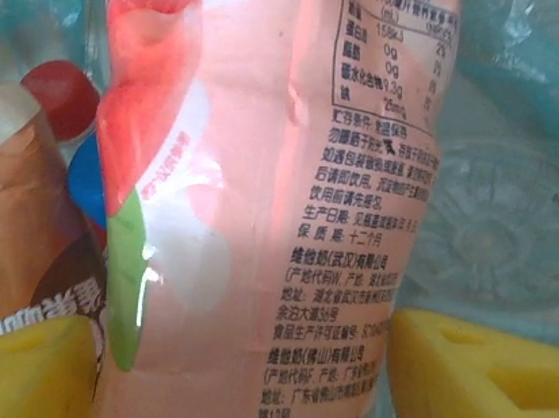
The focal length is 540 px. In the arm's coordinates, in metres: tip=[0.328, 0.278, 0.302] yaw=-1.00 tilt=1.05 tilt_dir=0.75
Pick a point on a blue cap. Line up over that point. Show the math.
Blue cap: pixel (84, 171)
Where the gripper would land: (238, 340)
Gap right in the image ≈ -0.037 m
Gap up in the image ≈ 0.040 m
Image right, in the arm's axes = (cos(yaw), sin(yaw)) = (cos(-1.00), sin(-1.00)) = (0.540, -0.841)
Image up, in the arm's axes = (-sin(yaw), cos(yaw)) = (0.841, 0.540)
Move = gap right · image right + gap up · image up = -0.037 · (0.540, -0.841) + 0.040 · (0.841, 0.540) = (0.014, 0.053) m
Target = tip + move = (0.328, 0.278) + (0.014, 0.053) = (0.342, 0.331) m
Distance to move = √(0.014² + 0.053²) = 0.055 m
Lined up to begin with (within 0.02 m)? 0.055 ≥ 0.02, so no
